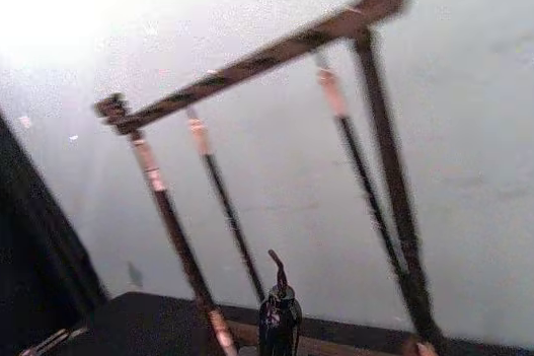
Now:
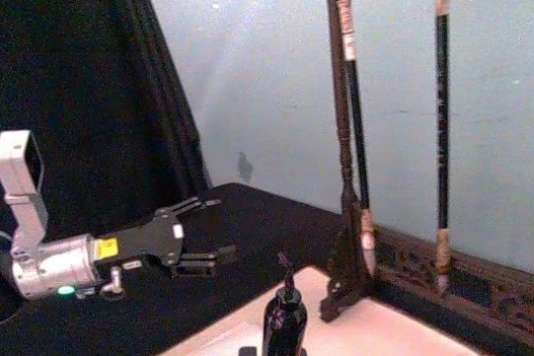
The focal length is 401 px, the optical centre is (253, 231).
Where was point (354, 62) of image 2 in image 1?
[164, 192]
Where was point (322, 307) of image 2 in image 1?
out of view
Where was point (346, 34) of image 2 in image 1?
[152, 171]
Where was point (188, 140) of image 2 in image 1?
[77, 259]
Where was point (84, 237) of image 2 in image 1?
out of view
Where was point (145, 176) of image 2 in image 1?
[35, 304]
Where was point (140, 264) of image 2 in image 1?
out of view
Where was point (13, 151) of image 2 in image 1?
out of view
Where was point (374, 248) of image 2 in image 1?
[232, 344]
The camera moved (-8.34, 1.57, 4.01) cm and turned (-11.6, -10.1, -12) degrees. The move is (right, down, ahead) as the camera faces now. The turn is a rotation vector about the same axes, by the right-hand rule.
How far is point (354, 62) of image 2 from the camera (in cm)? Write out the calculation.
Same point in image 1: (164, 192)
Lens distortion: small
With the camera's turn undone = (164, 192) rotated by (11.6, 10.1, 12) degrees = (252, 98)
Disparity in x = 252 - 354 = -102 px
Pixels from centre = 252 - 253 = -1 px
Depth = (focal length × move right - pixels from centre × move ahead) / disparity = (401 × (-8.34) - (-1) × 4.01) / (-102) = (-3344.34 - (-4.01)) / (-102) = -3340.33 / (-102) = 32.7 cm
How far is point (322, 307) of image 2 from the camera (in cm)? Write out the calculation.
Same point in image 1: out of view, so can't triangulate
Estimated depth ≈ 44.9 cm
